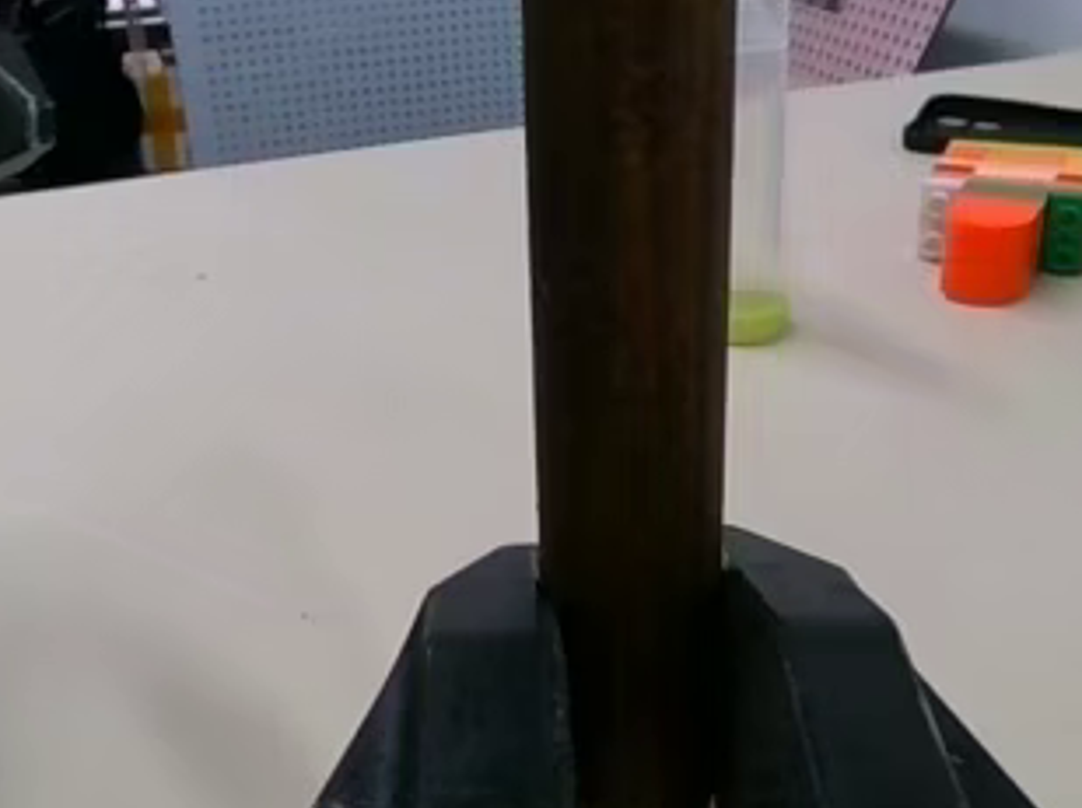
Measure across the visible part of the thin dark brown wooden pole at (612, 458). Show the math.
Real span ≈ 1.1 cm
Endpoints: (537, 458), (723, 458)
Span in the image = 723 − 537 = 186 px
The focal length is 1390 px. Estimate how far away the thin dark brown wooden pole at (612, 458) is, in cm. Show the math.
Depth = focal length × real span / span in the image = 1390 × 1.1 / 186 = 8.2 cm
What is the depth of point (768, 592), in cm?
8.5
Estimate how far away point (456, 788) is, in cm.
6.9
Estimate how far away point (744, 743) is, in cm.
8.3
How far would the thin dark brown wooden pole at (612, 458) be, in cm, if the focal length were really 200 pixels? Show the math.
Depth = focal length × real span / span in the image = 200 × 1.1 / 186 = 1.2 cm
